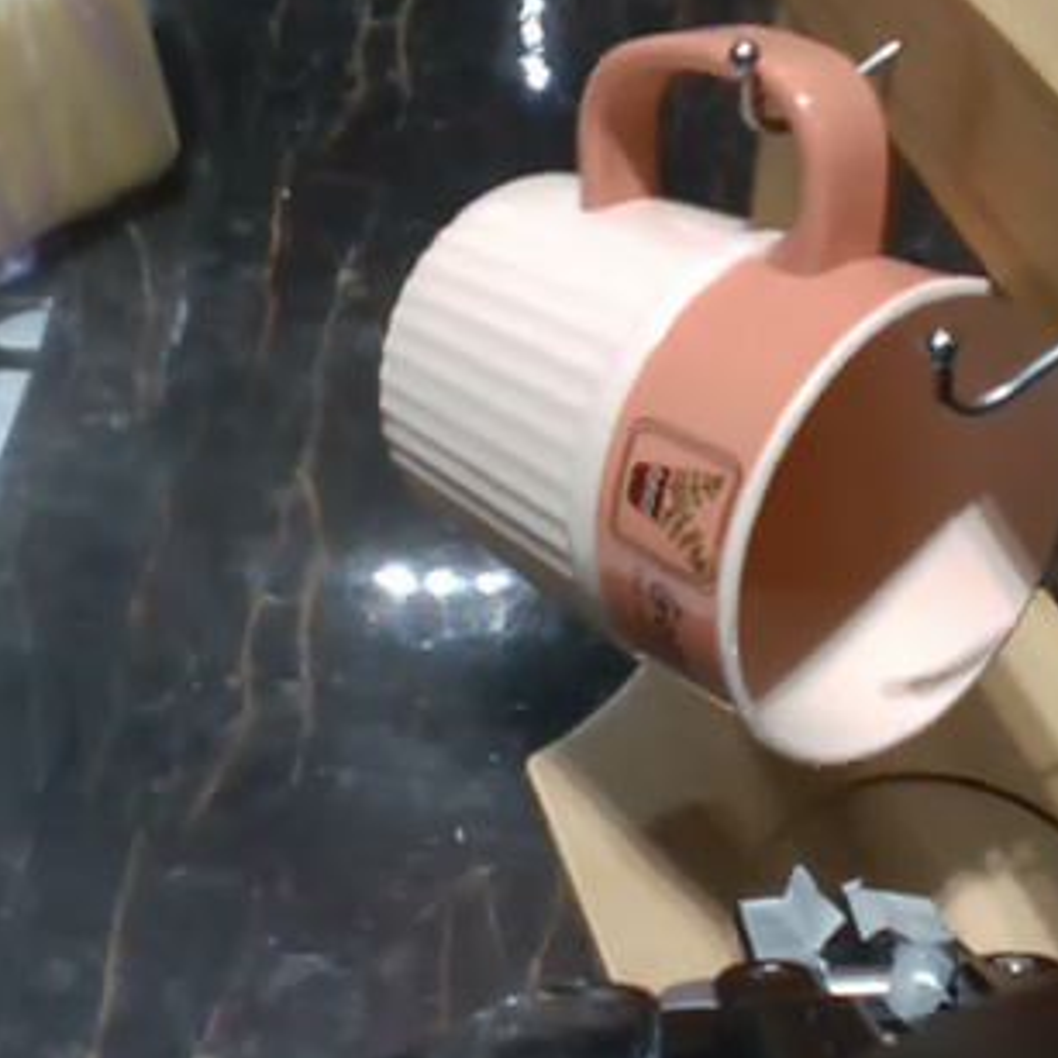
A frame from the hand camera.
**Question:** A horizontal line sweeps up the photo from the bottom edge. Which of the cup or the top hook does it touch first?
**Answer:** the cup

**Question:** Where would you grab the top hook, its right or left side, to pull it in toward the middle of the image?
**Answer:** left

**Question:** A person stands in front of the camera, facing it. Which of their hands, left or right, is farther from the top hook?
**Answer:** right

